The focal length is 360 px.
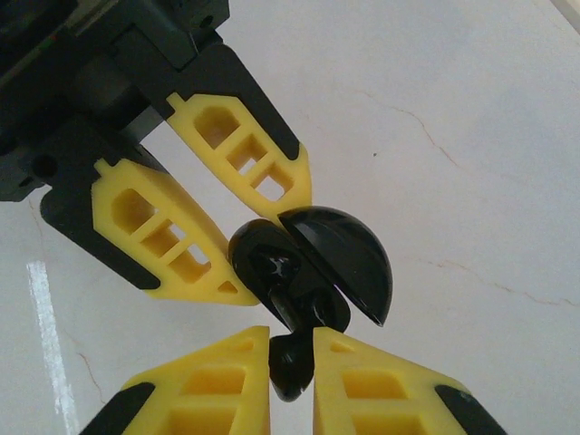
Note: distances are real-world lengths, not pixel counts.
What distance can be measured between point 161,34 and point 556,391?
1.196 feet

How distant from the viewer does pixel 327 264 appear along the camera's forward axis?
0.332 ft

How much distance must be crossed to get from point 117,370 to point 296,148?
8.66 inches

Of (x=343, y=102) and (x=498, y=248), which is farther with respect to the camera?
(x=343, y=102)

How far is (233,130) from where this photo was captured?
105 mm

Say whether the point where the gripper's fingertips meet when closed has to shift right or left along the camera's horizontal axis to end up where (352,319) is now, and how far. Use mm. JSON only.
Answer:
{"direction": "right", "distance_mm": 49}

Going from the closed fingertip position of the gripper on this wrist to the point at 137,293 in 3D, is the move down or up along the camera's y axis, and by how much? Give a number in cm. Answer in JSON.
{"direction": "down", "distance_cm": 2.2}

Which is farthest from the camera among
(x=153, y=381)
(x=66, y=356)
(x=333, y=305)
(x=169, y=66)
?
(x=66, y=356)

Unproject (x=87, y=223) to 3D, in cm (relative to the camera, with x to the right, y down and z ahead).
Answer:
(-5.4, 0.2, 9.5)

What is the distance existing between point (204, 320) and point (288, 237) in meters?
0.180

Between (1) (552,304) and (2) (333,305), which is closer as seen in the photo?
(2) (333,305)

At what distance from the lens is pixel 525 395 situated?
27.8cm

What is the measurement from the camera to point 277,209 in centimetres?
11.1

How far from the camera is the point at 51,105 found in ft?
0.291

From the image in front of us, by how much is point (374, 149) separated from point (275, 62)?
0.442ft

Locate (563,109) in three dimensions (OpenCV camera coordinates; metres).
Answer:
(0.314, -0.124, 0.403)

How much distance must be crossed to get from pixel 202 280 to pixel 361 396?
0.192 ft

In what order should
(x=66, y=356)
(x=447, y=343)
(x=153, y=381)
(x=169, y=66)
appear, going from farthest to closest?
1. (x=447, y=343)
2. (x=66, y=356)
3. (x=169, y=66)
4. (x=153, y=381)

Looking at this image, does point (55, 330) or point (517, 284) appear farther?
point (517, 284)

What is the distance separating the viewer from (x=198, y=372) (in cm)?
6.9

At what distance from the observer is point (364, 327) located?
10.93 inches

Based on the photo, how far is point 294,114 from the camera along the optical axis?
34.1 centimetres

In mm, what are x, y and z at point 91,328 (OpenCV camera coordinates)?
(-139, 78, 249)

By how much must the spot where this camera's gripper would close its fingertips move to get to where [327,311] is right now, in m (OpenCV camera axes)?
(0.011, -0.003, 0.021)

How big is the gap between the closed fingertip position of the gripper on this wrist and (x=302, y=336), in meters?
0.003

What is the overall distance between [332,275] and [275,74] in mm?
299

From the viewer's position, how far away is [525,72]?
0.415 m
